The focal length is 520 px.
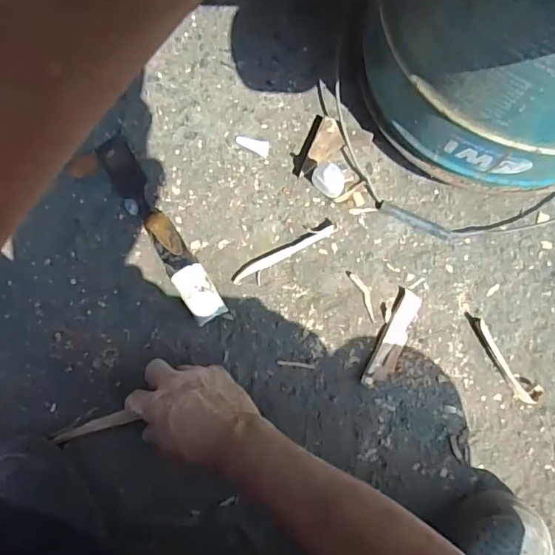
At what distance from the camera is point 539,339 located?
53.2cm

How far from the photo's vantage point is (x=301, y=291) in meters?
0.542

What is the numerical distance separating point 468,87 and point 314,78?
230 millimetres

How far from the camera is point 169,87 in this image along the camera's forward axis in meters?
0.554

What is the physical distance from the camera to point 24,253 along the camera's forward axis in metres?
0.560

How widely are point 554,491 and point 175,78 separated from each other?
0.582 meters

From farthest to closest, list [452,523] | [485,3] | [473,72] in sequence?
[452,523], [473,72], [485,3]

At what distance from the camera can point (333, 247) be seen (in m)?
0.544

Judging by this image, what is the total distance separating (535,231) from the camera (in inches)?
21.14

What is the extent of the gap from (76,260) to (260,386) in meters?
0.240

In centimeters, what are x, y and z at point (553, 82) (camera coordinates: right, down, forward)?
(16.9, -12.0, 30.9)

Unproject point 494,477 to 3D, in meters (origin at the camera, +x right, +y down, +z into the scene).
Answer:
(0.219, 0.202, 0.525)

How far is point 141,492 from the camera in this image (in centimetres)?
52.6

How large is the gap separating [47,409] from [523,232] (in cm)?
53.4

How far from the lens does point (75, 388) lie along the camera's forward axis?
551mm

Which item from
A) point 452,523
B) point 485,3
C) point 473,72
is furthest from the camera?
point 452,523

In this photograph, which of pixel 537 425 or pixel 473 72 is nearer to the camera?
pixel 473 72

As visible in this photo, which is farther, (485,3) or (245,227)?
(245,227)

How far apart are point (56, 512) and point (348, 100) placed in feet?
1.676

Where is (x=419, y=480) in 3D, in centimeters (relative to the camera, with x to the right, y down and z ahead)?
(14.4, 20.5, 52.8)

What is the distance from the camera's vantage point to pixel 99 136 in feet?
1.831

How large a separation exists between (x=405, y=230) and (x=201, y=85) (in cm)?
26.9
